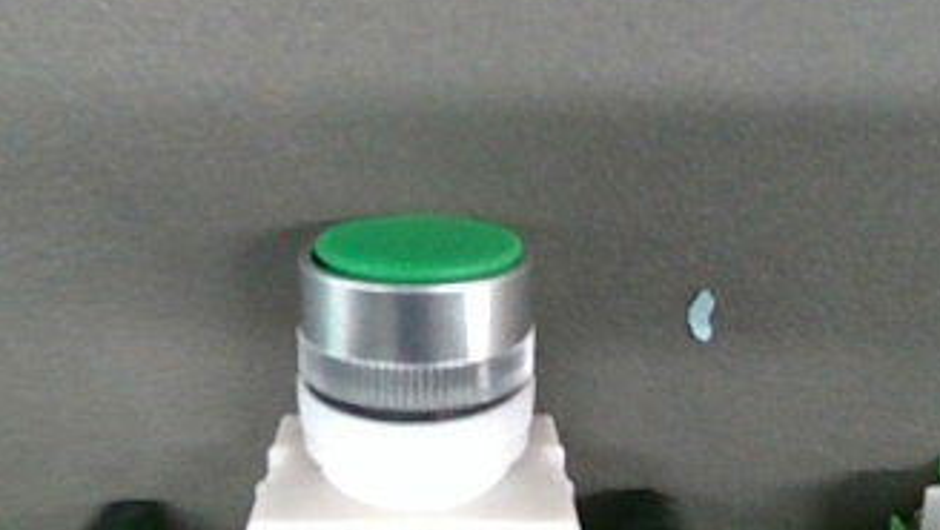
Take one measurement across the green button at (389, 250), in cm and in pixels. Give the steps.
Actual size ~ 2.4 cm
Edge pixels: (313, 250), (523, 250)
Size in the image = 523 - 313 = 210 px
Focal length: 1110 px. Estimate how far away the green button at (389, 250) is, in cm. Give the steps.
Depth = focal length * actual size / size in the image = 1110 * 2.4 / 210 = 12.7 cm
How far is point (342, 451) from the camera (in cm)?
12.2
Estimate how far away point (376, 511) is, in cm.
12.2
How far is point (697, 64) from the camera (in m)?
0.138
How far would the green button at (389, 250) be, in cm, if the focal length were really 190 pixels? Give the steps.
Depth = focal length * actual size / size in the image = 190 * 2.4 / 210 = 2.2 cm
